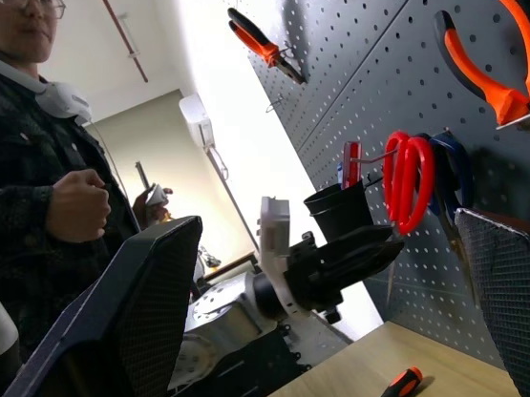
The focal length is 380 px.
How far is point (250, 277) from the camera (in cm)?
39.6
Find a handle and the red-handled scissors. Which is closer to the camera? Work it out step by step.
Handle: at (509, 104), depth ≈ 22.0 cm
Red-handled scissors: at (408, 154), depth ≈ 32.6 cm
Compare the depths: 22.0 < 32.6
Closer: handle
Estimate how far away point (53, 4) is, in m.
0.86
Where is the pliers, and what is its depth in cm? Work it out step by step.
Pixel: (240, 25)
Opposite edges: (228, 12), (299, 83)
Size in pixels = sqrt((299 - 228)^2 + (83 - 12)^2) = 100 px
True size ≈ 15.3 cm
Depth = focal length * true size / size in pixels = 380 * 15.3 / 100 = 58.1 cm
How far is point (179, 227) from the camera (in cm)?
8.8
